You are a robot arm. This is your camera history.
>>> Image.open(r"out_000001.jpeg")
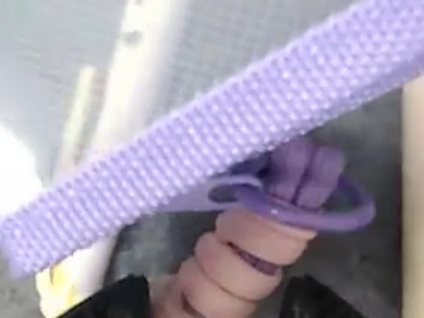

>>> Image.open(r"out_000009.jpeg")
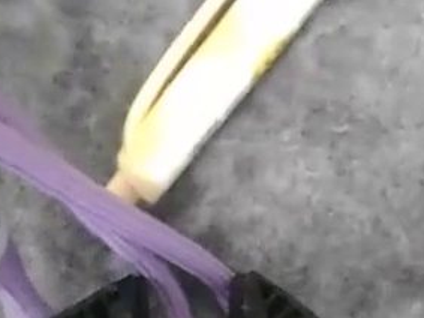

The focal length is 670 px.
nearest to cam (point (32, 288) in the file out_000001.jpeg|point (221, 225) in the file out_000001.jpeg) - point (221, 225) in the file out_000001.jpeg
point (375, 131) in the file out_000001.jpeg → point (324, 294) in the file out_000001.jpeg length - 3.3 centimeters
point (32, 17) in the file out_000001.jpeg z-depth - 12.9 centimeters
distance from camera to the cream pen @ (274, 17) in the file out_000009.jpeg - 11.4 centimeters
